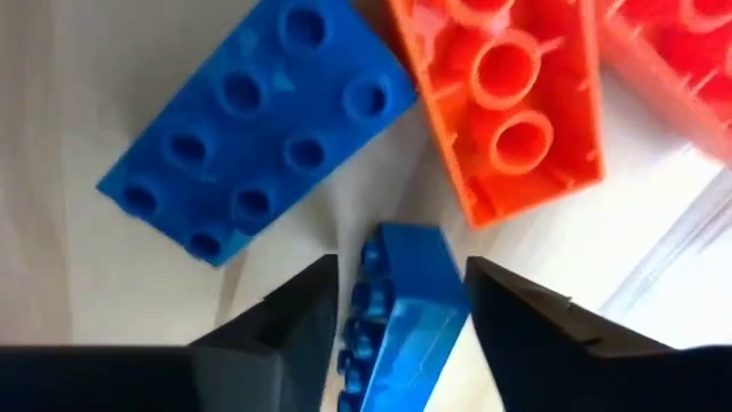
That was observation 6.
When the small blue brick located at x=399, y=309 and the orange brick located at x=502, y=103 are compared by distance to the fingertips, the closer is the small blue brick.
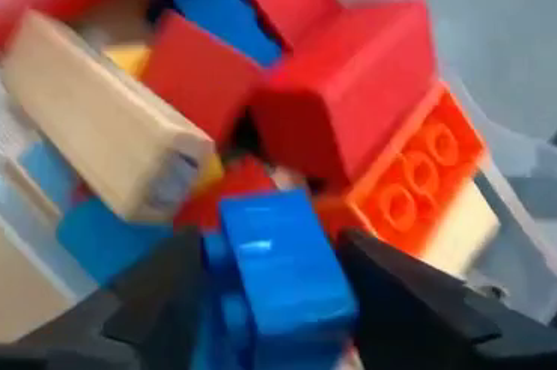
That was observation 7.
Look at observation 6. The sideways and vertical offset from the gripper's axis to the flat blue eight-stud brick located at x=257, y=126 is 30 mm left and 46 mm up.
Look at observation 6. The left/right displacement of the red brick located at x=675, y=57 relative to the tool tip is 48 mm right.
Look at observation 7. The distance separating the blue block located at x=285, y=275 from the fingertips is 18 mm.
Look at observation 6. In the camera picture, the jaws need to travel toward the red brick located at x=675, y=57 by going up.
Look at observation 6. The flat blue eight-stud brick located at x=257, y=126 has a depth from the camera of 66 mm.
